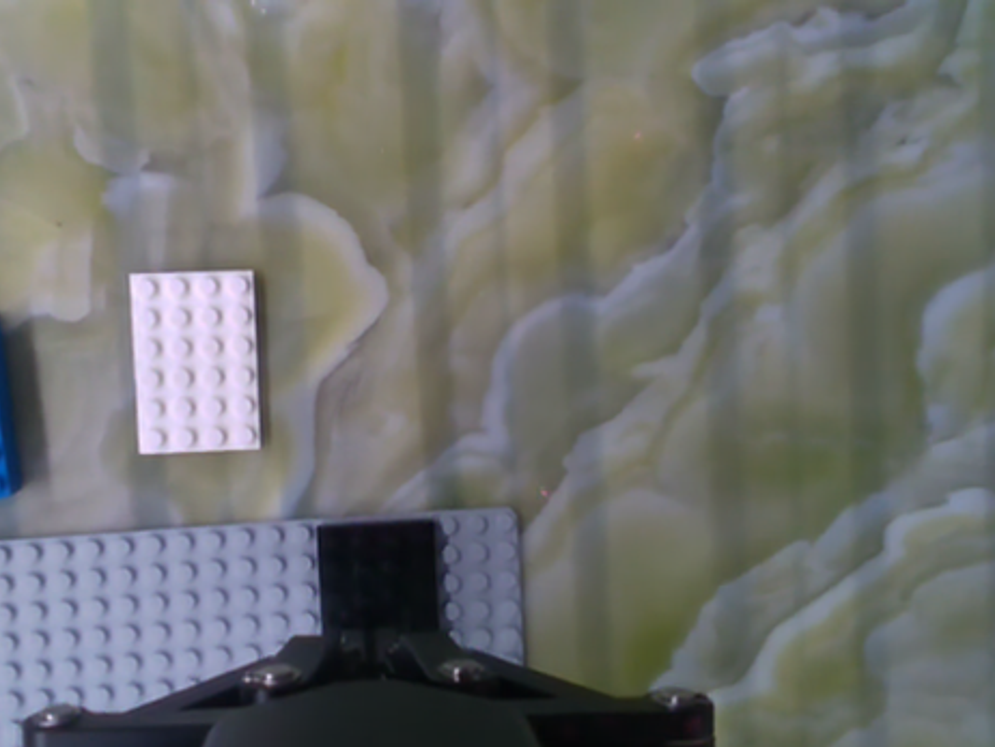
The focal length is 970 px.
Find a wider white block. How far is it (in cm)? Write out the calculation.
Location: (197, 364)
Edge pixels: (192, 272), (200, 450)
Apparent size = √((200 - 192)² + (450 - 272)²) = 178 px
Actual size ≈ 4.7 cm
Distance from the camera = focal length · actual size / apparent size = 970 · 4.7 / 178 = 25.6 cm
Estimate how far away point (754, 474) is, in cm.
27.3
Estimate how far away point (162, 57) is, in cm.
25.4
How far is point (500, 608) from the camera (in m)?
0.268
